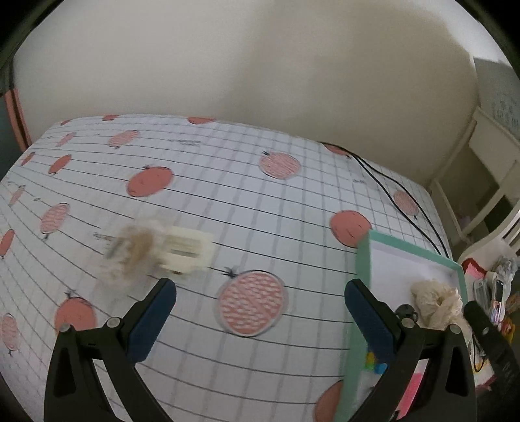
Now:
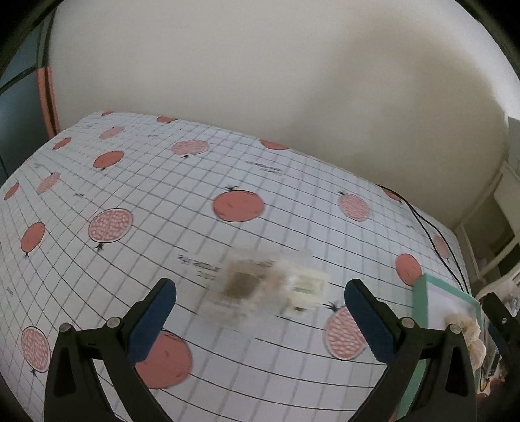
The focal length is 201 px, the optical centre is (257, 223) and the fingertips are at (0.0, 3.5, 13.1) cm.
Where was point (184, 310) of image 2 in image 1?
[92, 278]
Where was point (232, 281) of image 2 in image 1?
[112, 246]
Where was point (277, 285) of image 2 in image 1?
[144, 246]
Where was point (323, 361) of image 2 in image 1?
[215, 335]
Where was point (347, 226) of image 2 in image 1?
[265, 185]
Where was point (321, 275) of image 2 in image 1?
[199, 235]
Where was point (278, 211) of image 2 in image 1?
[185, 180]
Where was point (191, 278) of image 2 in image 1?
[100, 250]
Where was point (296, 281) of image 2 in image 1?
[166, 242]
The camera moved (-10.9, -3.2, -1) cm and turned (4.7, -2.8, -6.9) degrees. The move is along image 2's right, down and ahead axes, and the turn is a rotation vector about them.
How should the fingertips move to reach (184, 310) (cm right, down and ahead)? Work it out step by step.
In image 1: (92, 278)
Lens distortion: too large to triangulate
Estimated depth ≈ 17.4 cm
Right of the camera ≈ -7.2 cm
Down from the camera ≈ 8.6 cm
From the fingertips = (right, down, depth) - fingertips = (-7.2, 8.6, 17.4) - (0.0, 3.5, 13.1) = (-7.2, 5.1, 4.3) cm
Between the fingers? no
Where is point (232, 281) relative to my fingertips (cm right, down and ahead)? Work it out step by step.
In image 1: (112, 246)
Lens distortion: too large to triangulate
Estimated depth ≈ 16.6 cm
Right of the camera ≈ -2.2 cm
Down from the camera ≈ 5.1 cm
From the fingertips = (right, down, depth) - fingertips = (-2.2, 5.1, 16.6) - (0.0, 3.5, 13.1) = (-2.2, 1.6, 3.5) cm
Between the fingers? no
